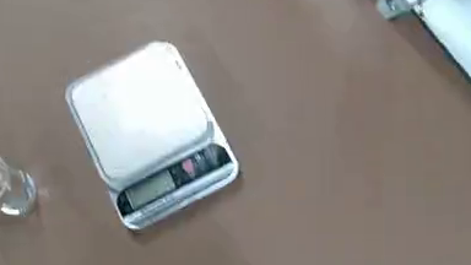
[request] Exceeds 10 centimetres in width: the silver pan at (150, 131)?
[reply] Yes
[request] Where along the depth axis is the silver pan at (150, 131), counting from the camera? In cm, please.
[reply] Along the camera's viewing axis, the silver pan at (150, 131) is 55.4 centimetres out.
